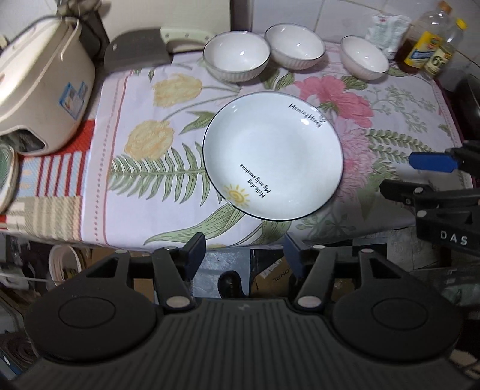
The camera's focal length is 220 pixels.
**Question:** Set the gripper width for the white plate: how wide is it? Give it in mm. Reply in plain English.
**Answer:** Measured across, the white plate comes to 202 mm.

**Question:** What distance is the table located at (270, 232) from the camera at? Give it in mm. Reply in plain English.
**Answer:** Relative to the camera, the table sits at a depth of 325 mm.

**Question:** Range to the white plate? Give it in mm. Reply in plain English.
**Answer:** The camera sees the white plate at a depth of 332 mm.

